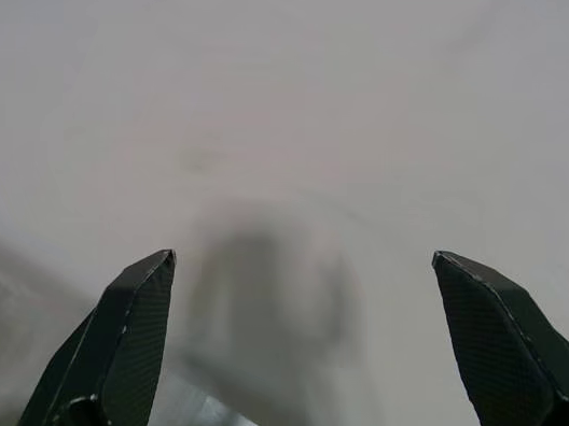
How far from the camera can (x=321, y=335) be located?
22.3cm

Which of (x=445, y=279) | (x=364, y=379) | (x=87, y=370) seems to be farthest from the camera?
(x=364, y=379)

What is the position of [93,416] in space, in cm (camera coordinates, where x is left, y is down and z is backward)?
(2.9, 3.1, -6.5)

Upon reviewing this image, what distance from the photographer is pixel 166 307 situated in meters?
0.101

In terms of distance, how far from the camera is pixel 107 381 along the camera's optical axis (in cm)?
6.7

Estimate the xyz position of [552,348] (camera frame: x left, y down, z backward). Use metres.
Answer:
(-0.044, 0.022, -0.073)

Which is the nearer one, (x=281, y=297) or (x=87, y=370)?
(x=87, y=370)

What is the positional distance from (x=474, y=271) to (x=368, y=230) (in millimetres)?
149

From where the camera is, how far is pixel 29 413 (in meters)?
0.062

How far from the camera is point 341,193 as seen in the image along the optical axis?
25.0cm

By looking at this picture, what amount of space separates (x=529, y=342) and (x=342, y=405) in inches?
6.22

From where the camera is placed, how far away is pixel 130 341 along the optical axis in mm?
77

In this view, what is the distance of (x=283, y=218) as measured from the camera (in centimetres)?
24.2

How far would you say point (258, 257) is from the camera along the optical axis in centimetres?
23.4

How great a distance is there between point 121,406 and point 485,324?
6.8 cm

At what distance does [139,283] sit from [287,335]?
0.487ft

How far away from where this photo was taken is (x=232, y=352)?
0.720 ft

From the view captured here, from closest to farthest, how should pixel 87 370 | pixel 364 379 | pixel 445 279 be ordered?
pixel 87 370 → pixel 445 279 → pixel 364 379

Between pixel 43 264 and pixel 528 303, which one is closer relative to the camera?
pixel 528 303

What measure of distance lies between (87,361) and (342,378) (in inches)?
6.68

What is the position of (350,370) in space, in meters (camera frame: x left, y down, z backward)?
(-0.033, 0.078, -0.218)

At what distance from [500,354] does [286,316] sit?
153mm

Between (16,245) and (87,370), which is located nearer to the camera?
(87,370)
